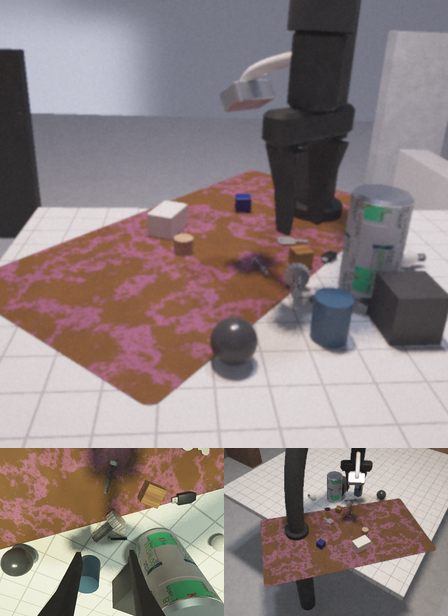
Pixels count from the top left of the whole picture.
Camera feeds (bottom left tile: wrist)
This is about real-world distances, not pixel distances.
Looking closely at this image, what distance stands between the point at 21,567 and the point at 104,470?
17.2 cm

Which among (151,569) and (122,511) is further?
(122,511)

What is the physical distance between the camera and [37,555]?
0.25 metres

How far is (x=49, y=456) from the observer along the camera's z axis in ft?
0.57

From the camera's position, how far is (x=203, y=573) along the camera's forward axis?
27.5cm

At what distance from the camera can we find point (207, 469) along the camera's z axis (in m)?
0.18

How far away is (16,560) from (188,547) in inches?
10.13

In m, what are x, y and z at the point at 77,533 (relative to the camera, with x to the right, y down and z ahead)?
(-0.052, 0.002, 0.228)

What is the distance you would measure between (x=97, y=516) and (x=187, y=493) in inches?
4.76

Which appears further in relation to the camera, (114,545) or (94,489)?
(114,545)

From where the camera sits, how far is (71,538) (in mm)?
232

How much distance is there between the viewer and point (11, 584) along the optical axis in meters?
0.28

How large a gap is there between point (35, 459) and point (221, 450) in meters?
0.21

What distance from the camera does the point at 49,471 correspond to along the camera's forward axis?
0.18 metres

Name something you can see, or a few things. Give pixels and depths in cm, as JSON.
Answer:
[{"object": "plug", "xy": [184, 498], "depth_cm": 19.3}, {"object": "bolt", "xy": [110, 475], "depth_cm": 17.8}, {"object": "cylinder", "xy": [90, 574], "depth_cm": 21.3}, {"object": "ball", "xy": [16, 562], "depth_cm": 20.6}, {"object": "can", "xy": [176, 577], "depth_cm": 14.4}, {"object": "cube", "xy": [151, 494], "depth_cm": 17.4}]

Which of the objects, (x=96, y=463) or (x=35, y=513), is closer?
(x=96, y=463)

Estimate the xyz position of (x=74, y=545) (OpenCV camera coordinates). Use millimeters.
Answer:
(-59, 21, 239)

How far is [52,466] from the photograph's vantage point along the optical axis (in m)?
0.18
